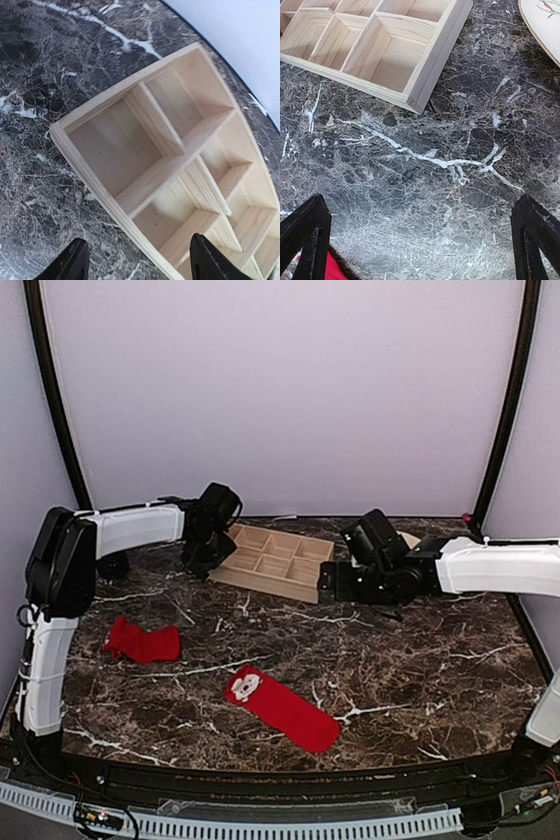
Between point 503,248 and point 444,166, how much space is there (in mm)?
111

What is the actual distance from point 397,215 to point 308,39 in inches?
11.63

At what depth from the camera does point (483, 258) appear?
0.183 m

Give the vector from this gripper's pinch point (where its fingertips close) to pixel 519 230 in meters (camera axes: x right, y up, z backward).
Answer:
(0.043, -0.010, 0.006)

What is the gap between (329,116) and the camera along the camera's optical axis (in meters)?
0.242

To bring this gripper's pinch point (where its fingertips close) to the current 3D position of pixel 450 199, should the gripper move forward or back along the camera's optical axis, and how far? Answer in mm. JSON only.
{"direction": "forward", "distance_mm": 117}

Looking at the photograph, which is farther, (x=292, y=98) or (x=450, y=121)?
(x=292, y=98)

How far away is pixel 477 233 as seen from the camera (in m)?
0.187

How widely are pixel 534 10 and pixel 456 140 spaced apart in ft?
0.597

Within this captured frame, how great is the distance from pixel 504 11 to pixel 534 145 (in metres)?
0.167

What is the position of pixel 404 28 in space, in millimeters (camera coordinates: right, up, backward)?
(-16, 120, -192)

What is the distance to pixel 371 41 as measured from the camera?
0.197 meters

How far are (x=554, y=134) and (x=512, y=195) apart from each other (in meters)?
0.077

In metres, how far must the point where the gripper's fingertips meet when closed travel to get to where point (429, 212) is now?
0.130

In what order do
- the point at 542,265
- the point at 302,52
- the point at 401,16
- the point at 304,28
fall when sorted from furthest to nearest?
the point at 302,52, the point at 304,28, the point at 401,16, the point at 542,265

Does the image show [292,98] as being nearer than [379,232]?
No

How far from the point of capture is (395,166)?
0.215m

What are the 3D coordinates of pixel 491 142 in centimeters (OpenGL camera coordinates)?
(7.2, -0.3, -19.3)

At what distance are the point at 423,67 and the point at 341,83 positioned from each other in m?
0.135

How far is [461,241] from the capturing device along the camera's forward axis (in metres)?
0.191

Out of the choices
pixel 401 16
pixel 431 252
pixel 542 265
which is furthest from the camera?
pixel 431 252

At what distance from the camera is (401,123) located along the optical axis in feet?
0.713

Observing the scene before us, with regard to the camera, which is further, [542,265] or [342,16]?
[342,16]

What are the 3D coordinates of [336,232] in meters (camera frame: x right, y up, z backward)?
(-0.109, -0.121, -0.227)

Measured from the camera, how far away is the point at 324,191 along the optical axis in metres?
0.236

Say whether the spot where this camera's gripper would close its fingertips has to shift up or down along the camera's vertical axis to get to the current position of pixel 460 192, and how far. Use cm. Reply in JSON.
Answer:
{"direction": "down", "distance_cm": 2.3}

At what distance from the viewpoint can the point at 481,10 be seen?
0.205 m
